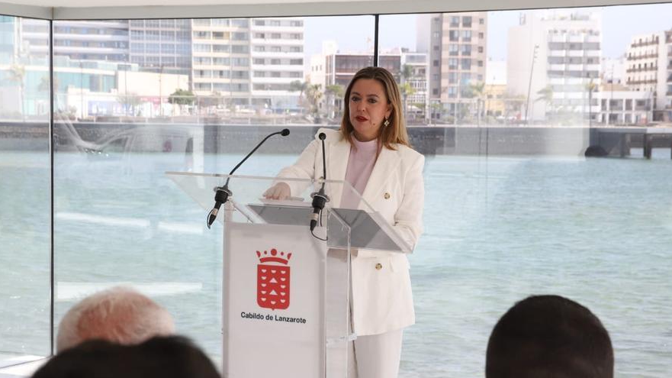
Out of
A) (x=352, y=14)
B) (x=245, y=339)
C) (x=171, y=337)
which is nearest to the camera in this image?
(x=171, y=337)

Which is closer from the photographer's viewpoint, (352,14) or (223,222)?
(223,222)

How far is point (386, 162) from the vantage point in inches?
145

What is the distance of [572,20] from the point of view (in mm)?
5768

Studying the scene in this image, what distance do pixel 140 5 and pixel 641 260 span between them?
3636 millimetres

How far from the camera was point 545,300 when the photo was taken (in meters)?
1.57

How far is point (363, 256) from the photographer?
3613 millimetres

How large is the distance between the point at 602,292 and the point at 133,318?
527 cm

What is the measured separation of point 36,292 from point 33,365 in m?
0.58

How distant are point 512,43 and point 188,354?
5.33 metres

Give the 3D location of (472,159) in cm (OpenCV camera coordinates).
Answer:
(86, -18, 611)

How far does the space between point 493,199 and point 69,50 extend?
9.98ft

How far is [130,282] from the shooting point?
7214mm

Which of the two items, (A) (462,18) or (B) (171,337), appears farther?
(A) (462,18)

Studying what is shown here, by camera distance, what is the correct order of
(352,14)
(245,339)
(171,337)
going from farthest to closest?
(352,14)
(245,339)
(171,337)

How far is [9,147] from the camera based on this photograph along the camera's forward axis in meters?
6.50

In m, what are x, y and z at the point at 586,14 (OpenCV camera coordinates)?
(1.47, -1.03, 5.76)

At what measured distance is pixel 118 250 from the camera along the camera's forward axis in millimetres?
7112

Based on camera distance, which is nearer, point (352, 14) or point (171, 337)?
point (171, 337)

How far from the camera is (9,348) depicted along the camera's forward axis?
6.56 m

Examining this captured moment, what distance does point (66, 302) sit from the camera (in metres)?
6.84

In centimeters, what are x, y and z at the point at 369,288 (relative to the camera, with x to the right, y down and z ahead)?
(13, 37, 360)

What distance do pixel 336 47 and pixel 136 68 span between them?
1.43m
